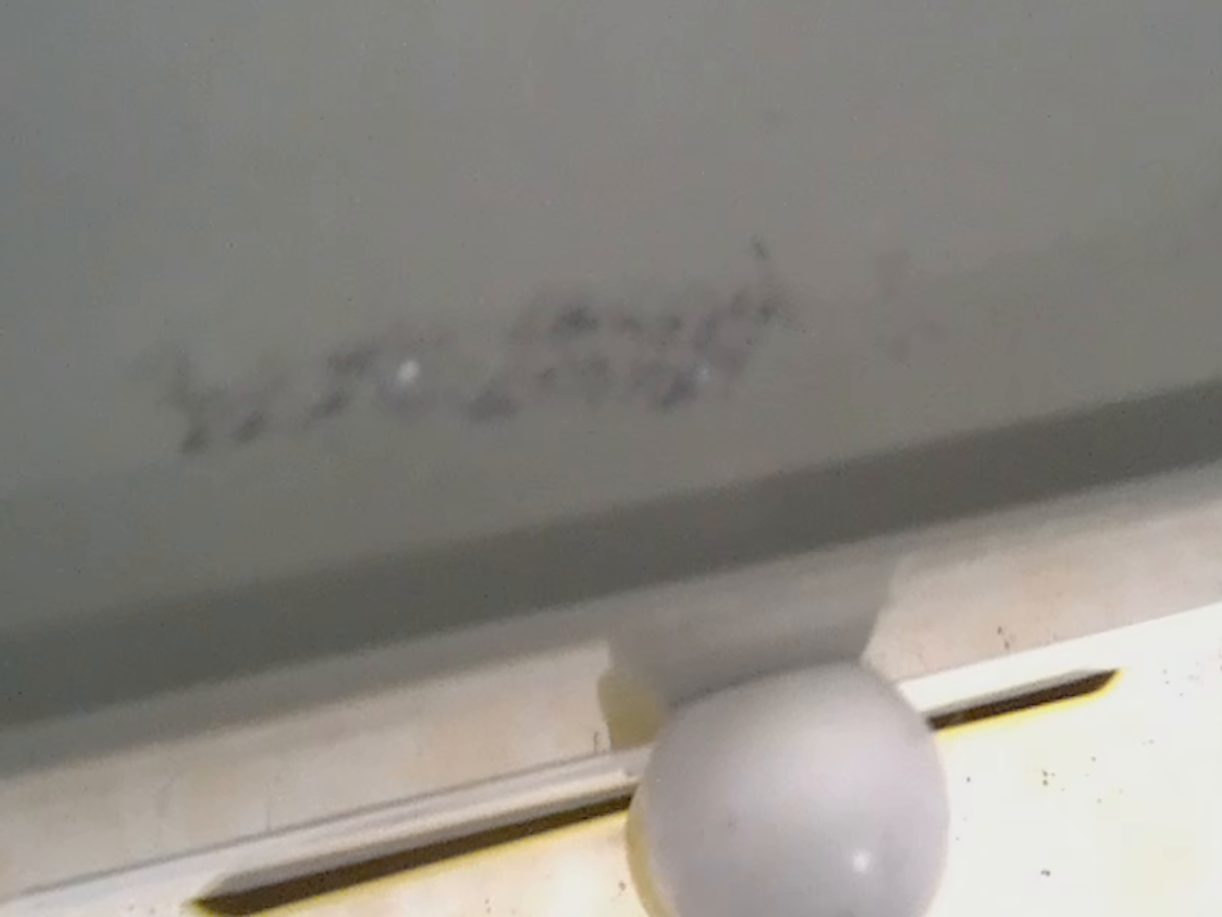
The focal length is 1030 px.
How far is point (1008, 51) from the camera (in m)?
0.08
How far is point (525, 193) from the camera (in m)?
0.07
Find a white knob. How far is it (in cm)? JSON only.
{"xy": [793, 802], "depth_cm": 8.2}
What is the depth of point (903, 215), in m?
0.07
